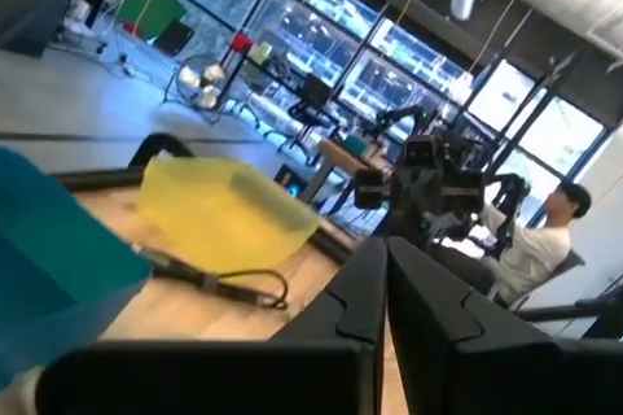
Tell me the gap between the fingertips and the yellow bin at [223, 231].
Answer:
42.6 centimetres away.
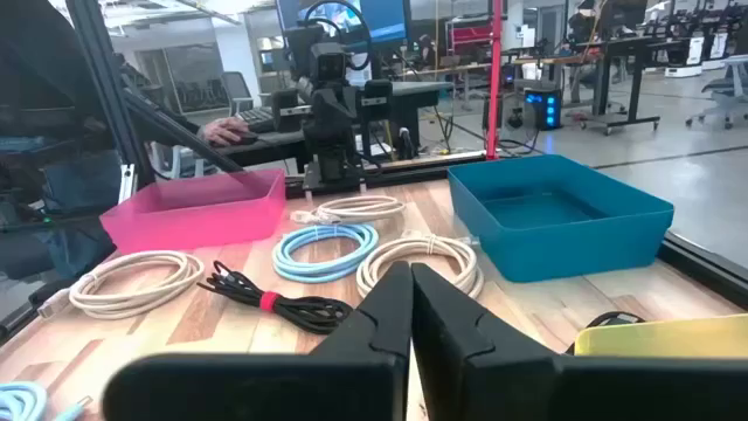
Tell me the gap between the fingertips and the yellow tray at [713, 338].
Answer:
25.7 centimetres away.
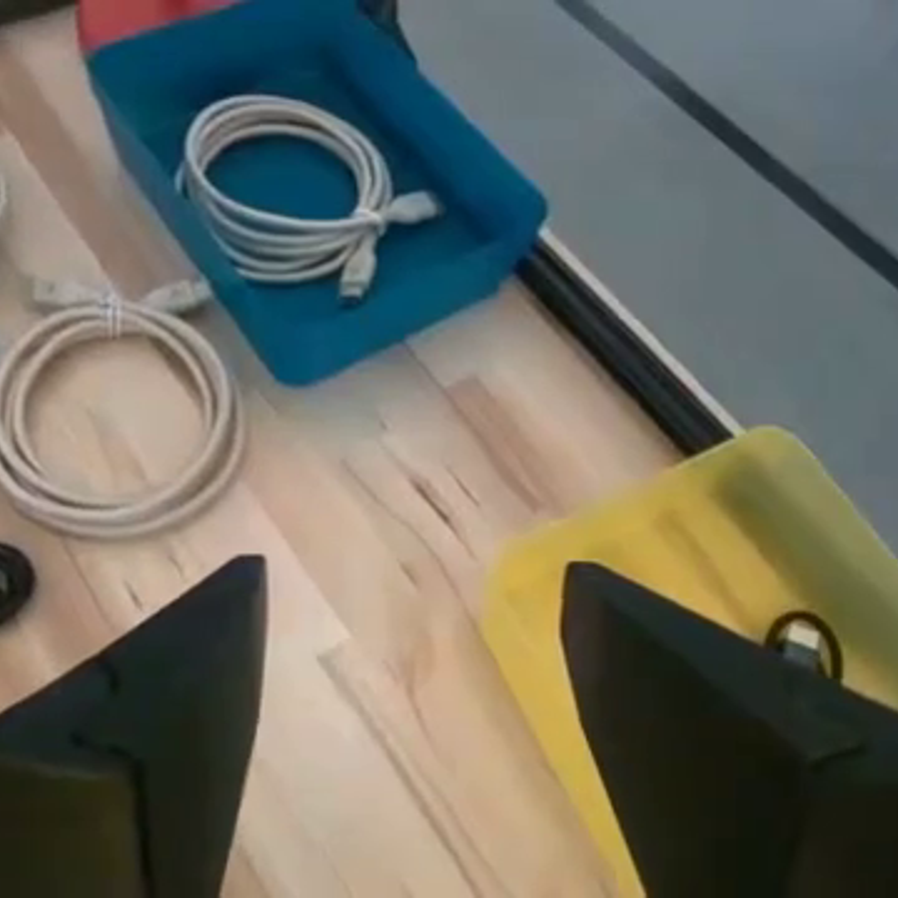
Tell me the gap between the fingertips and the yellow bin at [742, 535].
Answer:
40.6 centimetres away.
